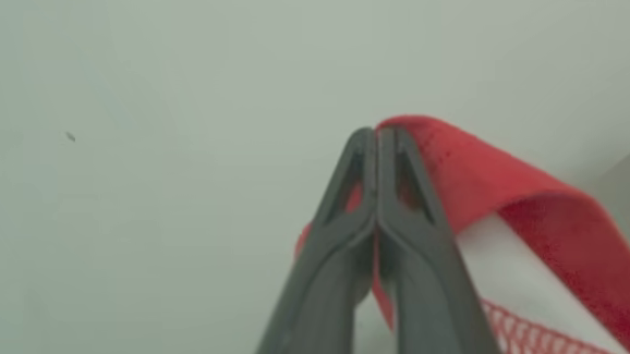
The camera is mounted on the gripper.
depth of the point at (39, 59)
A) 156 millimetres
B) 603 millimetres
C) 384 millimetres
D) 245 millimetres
C
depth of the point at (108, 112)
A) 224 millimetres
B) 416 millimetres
B
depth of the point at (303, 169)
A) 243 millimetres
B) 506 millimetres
B
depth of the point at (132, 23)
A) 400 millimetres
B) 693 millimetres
A
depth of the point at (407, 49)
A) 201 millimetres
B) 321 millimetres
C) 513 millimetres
C
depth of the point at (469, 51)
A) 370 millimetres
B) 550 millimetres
B
